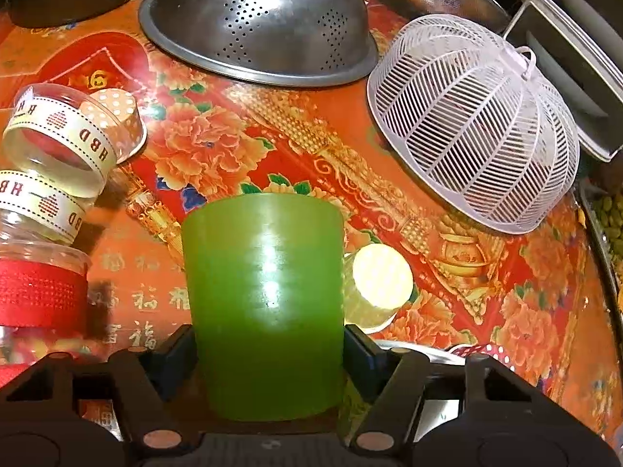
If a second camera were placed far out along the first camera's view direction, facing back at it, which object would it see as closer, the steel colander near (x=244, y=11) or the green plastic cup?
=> the steel colander
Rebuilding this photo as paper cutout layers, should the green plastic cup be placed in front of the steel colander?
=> yes
